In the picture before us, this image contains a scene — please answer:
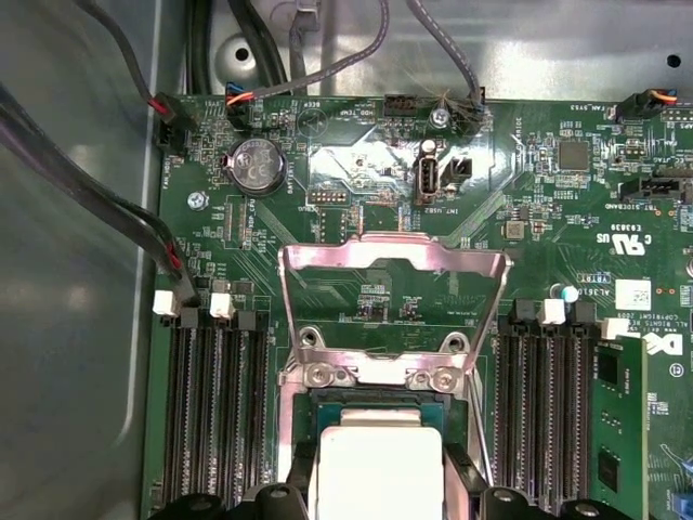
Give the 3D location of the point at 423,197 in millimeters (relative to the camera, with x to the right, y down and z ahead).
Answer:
(29, -25, 160)

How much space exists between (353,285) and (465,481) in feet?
0.25

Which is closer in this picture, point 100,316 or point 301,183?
point 100,316

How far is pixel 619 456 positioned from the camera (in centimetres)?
13.7

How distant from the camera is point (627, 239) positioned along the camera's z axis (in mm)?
163

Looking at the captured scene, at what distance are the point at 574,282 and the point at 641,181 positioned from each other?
43mm

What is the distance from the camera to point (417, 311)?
0.537 ft

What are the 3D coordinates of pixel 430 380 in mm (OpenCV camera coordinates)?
(31, 42, 157)

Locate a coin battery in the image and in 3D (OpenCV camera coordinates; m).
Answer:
(253, 165), at (-0.036, -0.038, 0.164)

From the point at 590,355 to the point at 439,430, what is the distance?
0.06 metres

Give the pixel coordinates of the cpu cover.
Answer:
[395,251]

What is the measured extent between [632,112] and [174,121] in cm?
17.1

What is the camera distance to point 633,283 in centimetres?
16.1

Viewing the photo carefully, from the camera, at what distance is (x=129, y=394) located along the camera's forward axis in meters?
0.16

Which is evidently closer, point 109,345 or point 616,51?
point 109,345

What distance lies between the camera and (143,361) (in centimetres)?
16.4

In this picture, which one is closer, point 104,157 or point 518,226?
point 104,157

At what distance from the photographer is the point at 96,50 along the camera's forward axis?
132 millimetres

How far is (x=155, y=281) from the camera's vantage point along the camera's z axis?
16.7 cm
